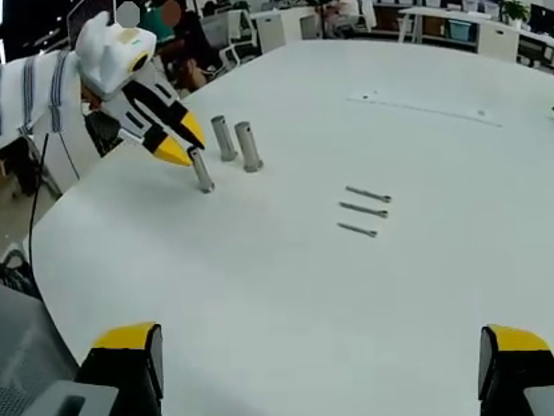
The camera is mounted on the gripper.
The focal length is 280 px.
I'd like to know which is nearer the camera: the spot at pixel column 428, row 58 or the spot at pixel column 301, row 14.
the spot at pixel column 428, row 58
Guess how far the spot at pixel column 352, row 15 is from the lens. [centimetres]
335 cm
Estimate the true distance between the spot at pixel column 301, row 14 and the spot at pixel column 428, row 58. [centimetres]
328 cm
